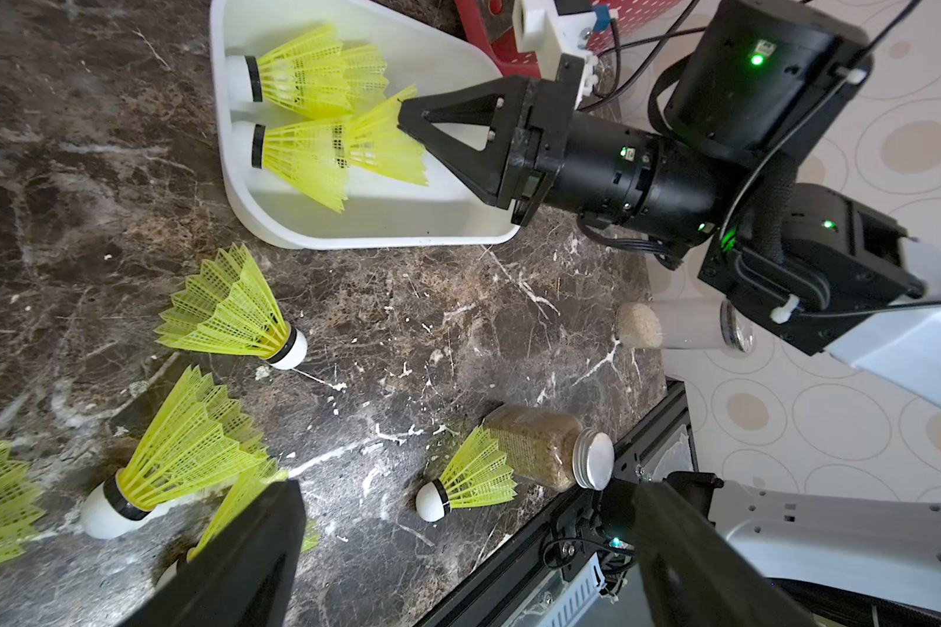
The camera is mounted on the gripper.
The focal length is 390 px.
Q: Moving the white storage box at (270, 3) toward the spice jar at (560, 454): is that a move to the left or to the right in this view?
A: right
Q: The shuttlecock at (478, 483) stays put; if you carried the white storage box at (270, 3) there, would you move it right or left across the image?
A: right
Q: In the image, to move the spice jar to the white storage box at (270, 3), is the direction down or up?
A: up
Q: Relative to the photo, should the white storage box at (270, 3) be pushed down or up so it arrives at the shuttlecock?
A: down
